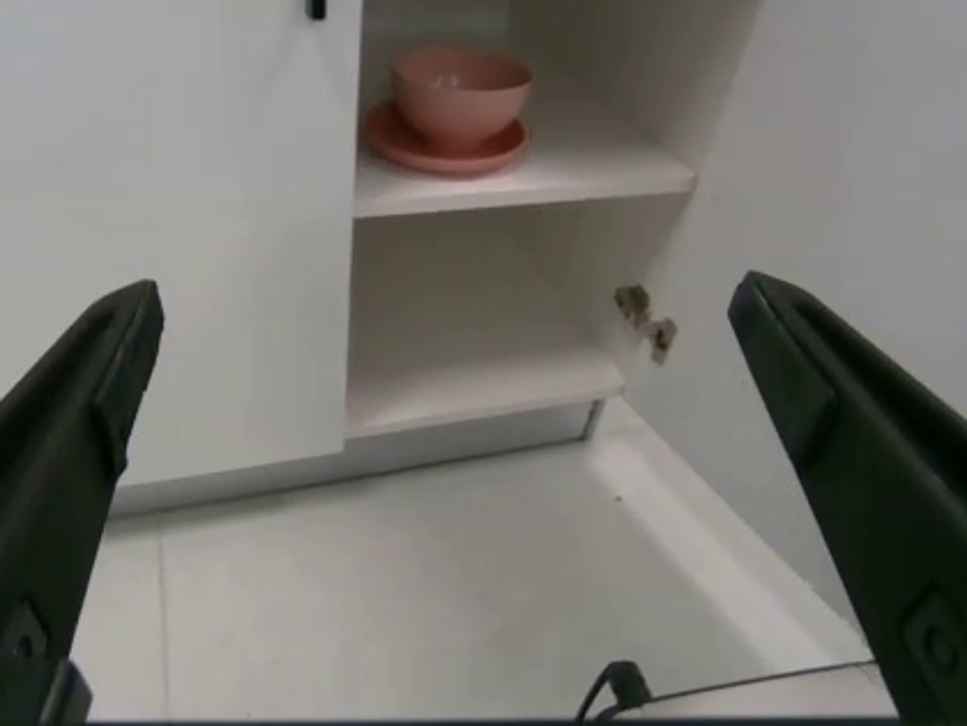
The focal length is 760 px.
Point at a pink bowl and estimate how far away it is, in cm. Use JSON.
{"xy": [463, 109], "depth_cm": 69.6}
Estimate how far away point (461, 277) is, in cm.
102.1
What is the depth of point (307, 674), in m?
0.73
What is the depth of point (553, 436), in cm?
97.9
